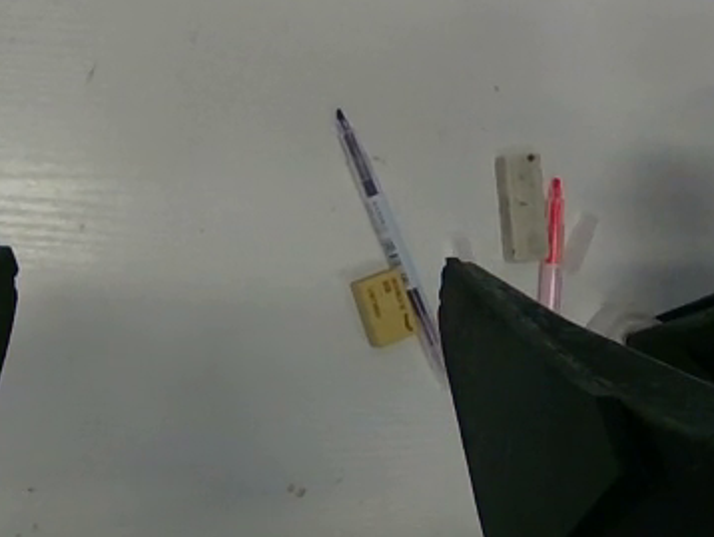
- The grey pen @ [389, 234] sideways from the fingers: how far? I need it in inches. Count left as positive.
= -2.8
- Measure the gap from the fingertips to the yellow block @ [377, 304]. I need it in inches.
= 9.0
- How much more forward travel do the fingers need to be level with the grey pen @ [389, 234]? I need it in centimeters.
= 14.0
